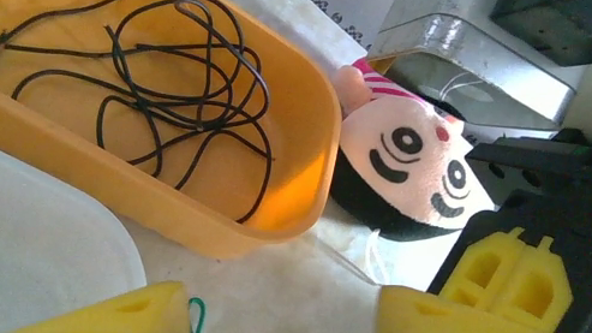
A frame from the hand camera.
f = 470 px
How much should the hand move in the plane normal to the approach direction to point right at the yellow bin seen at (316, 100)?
right: 2.5 centimeters, then down: 5.7 centimeters
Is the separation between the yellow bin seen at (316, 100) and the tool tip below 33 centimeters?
yes
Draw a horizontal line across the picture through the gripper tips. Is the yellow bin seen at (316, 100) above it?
yes
